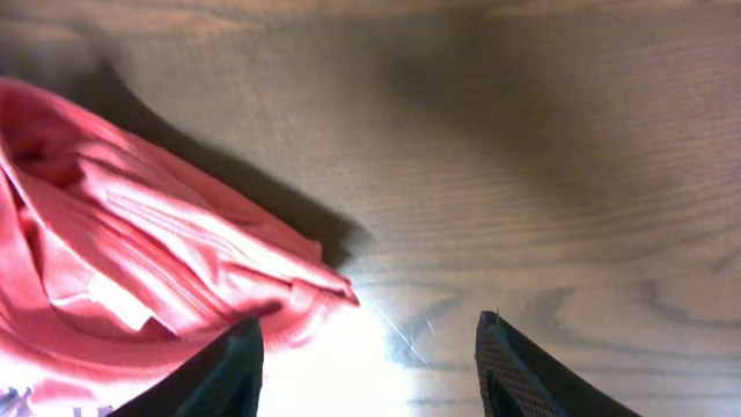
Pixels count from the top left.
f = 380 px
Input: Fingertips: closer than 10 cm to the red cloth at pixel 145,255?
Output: nope
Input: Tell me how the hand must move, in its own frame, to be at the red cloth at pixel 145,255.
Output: 11.0 cm to the left, 2.7 cm down, 8.5 cm forward
